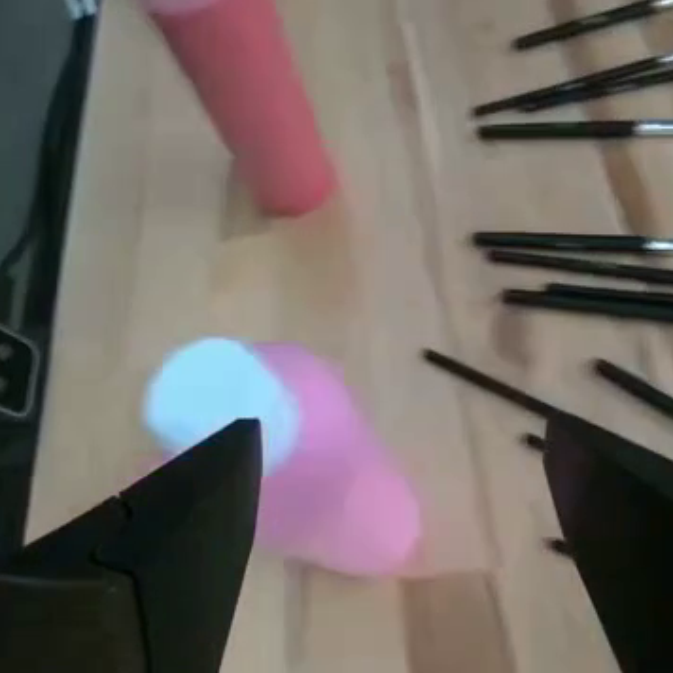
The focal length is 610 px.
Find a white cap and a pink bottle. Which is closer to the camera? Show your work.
White cap: at (216, 386), depth ≈ 14.5 cm
Pink bottle: at (220, 27), depth ≈ 24.1 cm
Depths: 14.5 < 24.1
Closer to the camera: white cap
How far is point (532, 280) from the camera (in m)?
0.301
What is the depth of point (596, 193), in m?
0.313
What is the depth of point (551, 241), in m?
0.303
